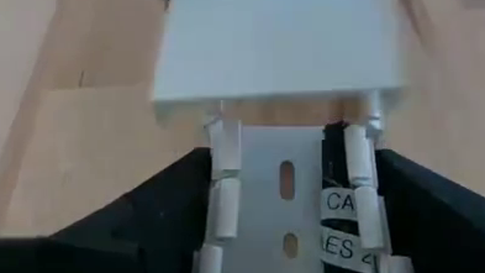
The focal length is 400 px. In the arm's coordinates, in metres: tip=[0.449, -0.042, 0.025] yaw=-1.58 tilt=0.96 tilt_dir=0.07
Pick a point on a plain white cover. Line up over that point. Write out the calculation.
Plain white cover: at (281, 29)
Where the gripper would land: (293, 169)
Error right in the picture ≈ 0.001 m
Error up in the picture ≈ 0.010 m
Picture right, in the arm's axes = (cos(yaw), sin(yaw)) = (cos(-1.58), sin(-1.58)) = (-0.009, -1.000)
Picture up, in the arm's axes = (-sin(yaw), cos(yaw)) = (1.000, -0.009)
Move = error right × picture right + error up × picture up = 0.001 × (-0.009, -1.000) + 0.010 × (1.000, -0.009) = (0.010, -0.001) m
Goal = tip + move = (0.449, -0.042) + (0.010, -0.001) = (0.459, -0.043) m
Distance to move = √(0.010² + (-0.001)²) = 0.010 m
Lined up to begin with (within 0.02 m)? 0.010 < 0.02, so yes
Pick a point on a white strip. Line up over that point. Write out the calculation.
White strip: at (344, 255)
Where the gripper would land: (293, 169)
Error right in the picture ≈ 0.012 m
Error up in the picture ≈ -0.022 m
Picture right, in the arm's axes = (cos(yaw), sin(yaw)) = (cos(-1.58), sin(-1.58)) = (-0.009, -1.000)
Picture up, in the arm's axes = (-sin(yaw), cos(yaw)) = (1.000, -0.009)
Move = error right × picture right + error up × picture up = 0.012 × (-0.009, -1.000) + (-0.022) × (1.000, -0.009) = (-0.022, -0.012) m
Goal = tip + move = (0.449, -0.042) + (-0.022, -0.012) = (0.427, -0.054) m
Distance to move = √((-0.022)² + (-0.012)²) = 0.025 m
Lined up to begin with (within 0.02 m)? 0.025 ≥ 0.02, so no
